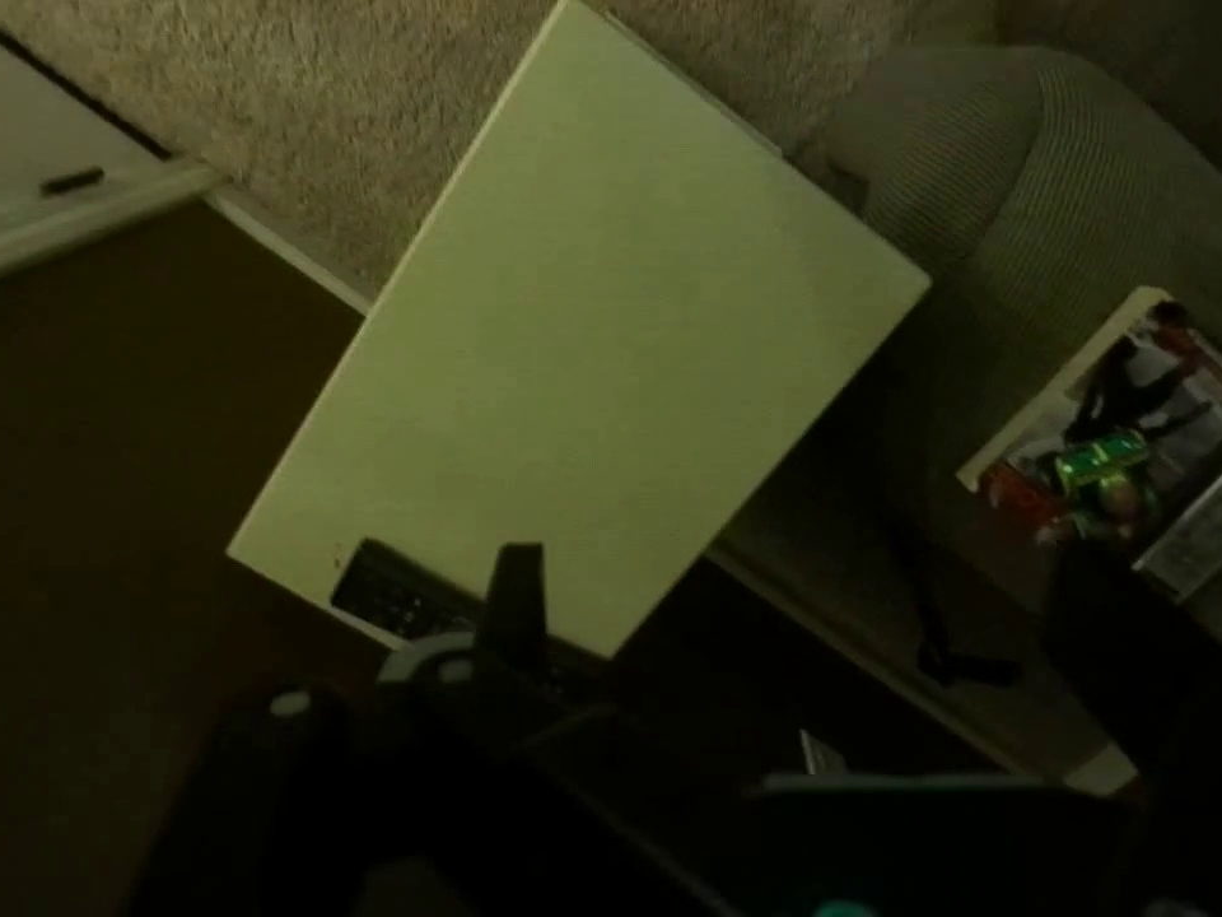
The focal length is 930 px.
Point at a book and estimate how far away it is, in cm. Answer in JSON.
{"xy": [1102, 456], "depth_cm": 61.0}
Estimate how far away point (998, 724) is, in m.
1.401
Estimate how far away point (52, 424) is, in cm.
74.9
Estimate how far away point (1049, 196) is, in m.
0.648
